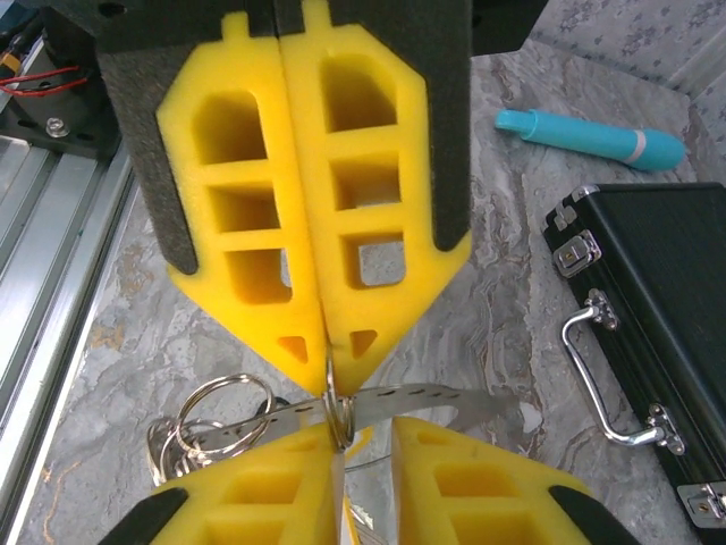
By how much, and which way, is the flat perforated metal blade at pixel (454, 403) off to the side of the gripper, in millimetres? Tell me briefly. Answer: Looks like 60 mm to the right.
